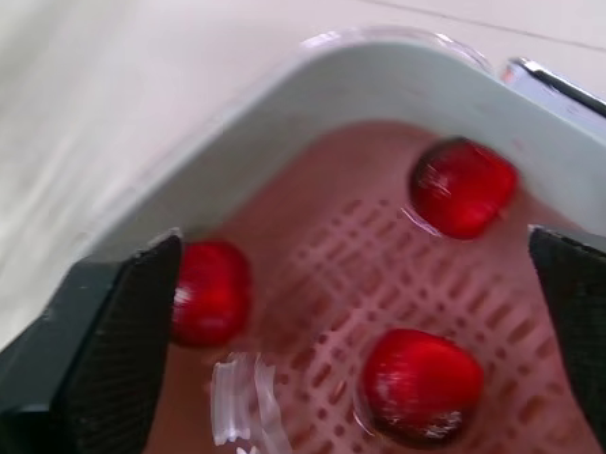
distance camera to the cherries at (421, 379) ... 134 mm.
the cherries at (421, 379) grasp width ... 29 mm.
